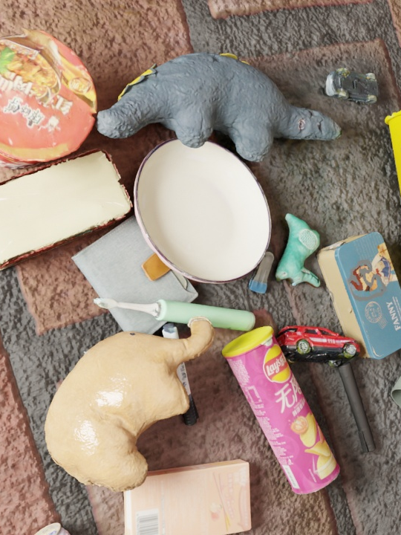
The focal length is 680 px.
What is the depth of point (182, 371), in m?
0.824
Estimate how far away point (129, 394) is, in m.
0.724
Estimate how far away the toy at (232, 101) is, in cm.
85.2
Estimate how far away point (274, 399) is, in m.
0.841
